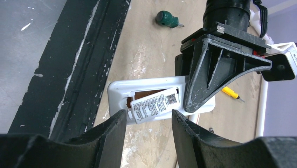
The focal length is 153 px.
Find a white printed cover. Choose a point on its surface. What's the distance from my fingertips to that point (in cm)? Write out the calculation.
Where the fingertips would meet: at (149, 112), depth ≈ 14.8 cm
White printed cover: at (153, 105), depth ≈ 16.2 cm
Ahead = object depth - fingertip depth = 16.2 - 14.8 = 1.4 cm
Right of the fingertips ≈ 0.5 cm
Down from the fingertips ≈ -0.6 cm
Total distance = √(ahead² + right² + down²) = √(1.4² + 0.5² + (-0.6)²) = 1.6 cm
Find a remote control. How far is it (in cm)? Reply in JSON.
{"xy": [117, 89], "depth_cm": 15.7}
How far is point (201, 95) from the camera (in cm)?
17.3
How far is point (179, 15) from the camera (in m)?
0.425
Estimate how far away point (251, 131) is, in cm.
58.7
